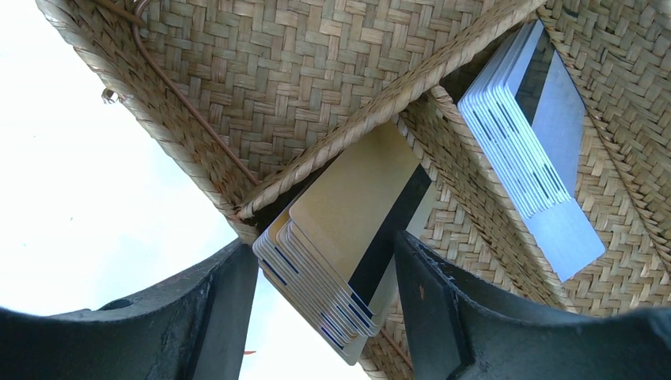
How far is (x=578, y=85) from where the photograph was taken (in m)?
0.17

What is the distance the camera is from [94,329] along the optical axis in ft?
0.15

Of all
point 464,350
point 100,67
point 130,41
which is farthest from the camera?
point 130,41

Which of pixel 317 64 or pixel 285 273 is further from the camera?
pixel 317 64

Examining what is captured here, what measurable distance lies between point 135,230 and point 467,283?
16.6cm

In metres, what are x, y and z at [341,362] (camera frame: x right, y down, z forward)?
(0.003, 0.103, 0.207)

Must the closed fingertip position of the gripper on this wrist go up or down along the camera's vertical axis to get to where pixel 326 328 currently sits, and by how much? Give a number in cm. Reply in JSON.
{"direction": "down", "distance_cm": 2.8}

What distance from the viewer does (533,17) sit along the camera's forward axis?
0.535 ft

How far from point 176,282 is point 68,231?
0.424ft

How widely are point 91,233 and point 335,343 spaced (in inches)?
5.61

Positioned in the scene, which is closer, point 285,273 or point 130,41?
point 285,273

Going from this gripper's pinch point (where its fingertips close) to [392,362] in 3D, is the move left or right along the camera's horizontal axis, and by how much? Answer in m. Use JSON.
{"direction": "right", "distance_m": 0.031}

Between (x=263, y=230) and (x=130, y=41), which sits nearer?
(x=263, y=230)

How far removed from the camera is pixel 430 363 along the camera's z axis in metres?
0.10

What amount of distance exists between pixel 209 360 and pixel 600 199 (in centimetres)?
20.7

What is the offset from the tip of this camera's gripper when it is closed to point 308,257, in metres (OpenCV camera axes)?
(-0.005, 0.002, -0.032)

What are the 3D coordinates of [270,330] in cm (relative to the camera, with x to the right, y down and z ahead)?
(-3.8, 8.0, 19.8)

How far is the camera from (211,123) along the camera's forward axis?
0.17 meters

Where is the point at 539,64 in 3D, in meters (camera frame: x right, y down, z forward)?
(0.084, -0.053, 0.140)

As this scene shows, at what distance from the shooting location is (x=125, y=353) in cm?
5.3

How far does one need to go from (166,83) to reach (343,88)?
3.22 inches

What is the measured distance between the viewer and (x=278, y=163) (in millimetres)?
174

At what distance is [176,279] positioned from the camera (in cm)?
9.3

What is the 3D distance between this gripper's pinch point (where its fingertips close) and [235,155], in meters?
0.06

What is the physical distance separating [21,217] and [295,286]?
0.514 ft

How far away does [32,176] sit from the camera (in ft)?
0.55

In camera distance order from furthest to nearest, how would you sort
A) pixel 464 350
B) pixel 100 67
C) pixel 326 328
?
pixel 326 328 → pixel 100 67 → pixel 464 350
